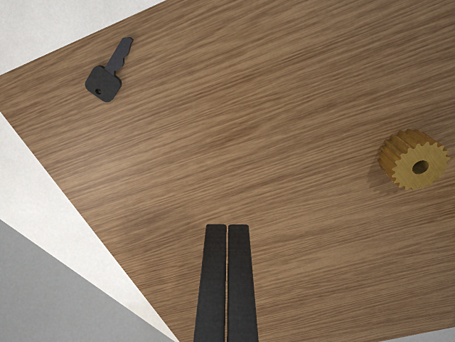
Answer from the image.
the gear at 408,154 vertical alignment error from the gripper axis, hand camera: Up: 3 cm
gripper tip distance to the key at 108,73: 13 cm
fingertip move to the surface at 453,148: Right: 17 cm, up: 3 cm, forward: 7 cm
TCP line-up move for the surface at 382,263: Right: 15 cm, down: 9 cm
